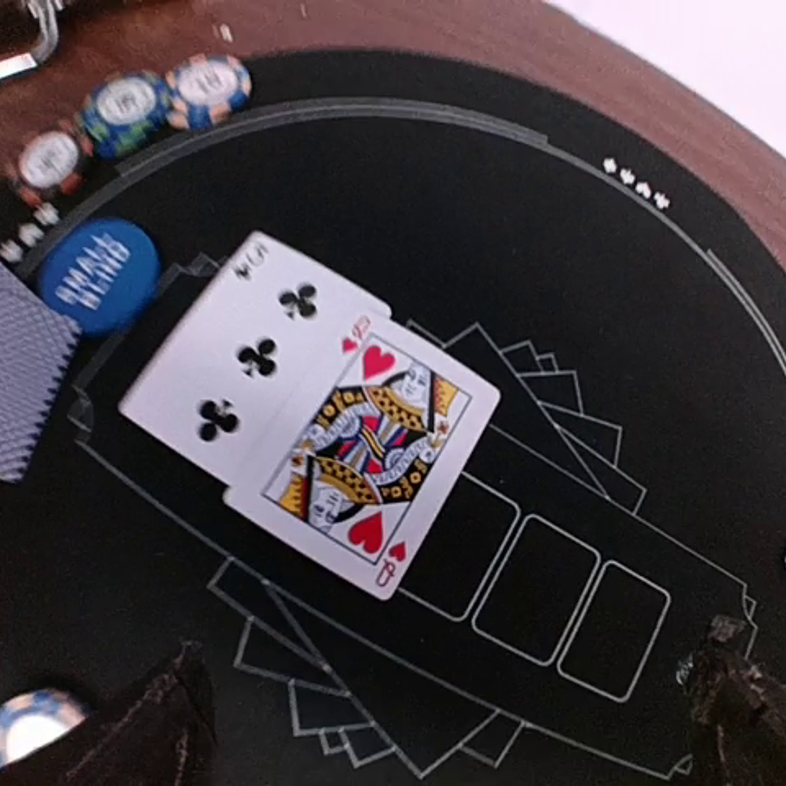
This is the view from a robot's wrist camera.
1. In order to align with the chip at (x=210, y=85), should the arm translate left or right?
Left
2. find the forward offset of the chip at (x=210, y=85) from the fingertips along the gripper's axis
About 0.189 metres
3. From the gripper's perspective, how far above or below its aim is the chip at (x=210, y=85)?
Up: 0.128 metres
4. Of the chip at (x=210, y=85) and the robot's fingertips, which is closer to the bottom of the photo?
The robot's fingertips
